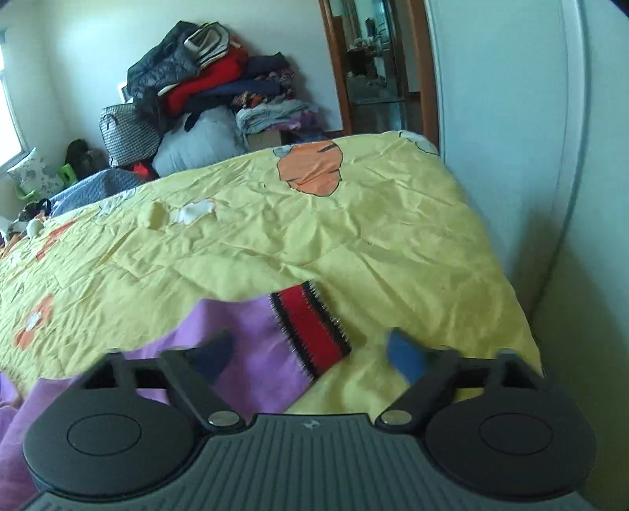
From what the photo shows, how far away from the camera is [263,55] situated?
65.00 inches

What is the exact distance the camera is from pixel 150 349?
0.535 ft

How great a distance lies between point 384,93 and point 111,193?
3.36m

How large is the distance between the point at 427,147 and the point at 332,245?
0.20 meters

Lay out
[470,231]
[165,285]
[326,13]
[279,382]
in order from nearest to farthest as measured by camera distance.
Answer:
[279,382]
[470,231]
[165,285]
[326,13]

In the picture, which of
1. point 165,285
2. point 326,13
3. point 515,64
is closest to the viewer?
point 165,285

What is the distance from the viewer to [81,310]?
0.23m

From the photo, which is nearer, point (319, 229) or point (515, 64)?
point (319, 229)

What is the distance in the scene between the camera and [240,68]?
144.5 centimetres

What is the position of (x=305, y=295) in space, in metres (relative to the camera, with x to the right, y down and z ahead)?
(-0.004, 0.019, 0.175)

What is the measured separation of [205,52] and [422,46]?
1.26 meters

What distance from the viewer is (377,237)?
20.4 cm

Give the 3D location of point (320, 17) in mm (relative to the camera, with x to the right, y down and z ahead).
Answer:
(61, -1678, 1488)

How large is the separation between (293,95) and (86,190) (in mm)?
1378

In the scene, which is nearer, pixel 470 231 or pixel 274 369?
pixel 274 369

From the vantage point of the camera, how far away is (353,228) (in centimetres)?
21.8

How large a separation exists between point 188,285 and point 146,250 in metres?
0.11

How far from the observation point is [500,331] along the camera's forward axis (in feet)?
0.41

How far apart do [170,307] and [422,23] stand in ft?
3.68

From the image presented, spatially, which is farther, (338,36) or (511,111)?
(338,36)

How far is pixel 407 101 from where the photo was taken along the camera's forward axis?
118.93 inches

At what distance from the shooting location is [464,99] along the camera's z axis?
2.240 feet

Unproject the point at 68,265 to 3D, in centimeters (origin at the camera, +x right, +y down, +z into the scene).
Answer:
(-35.5, 0.2, 32.3)
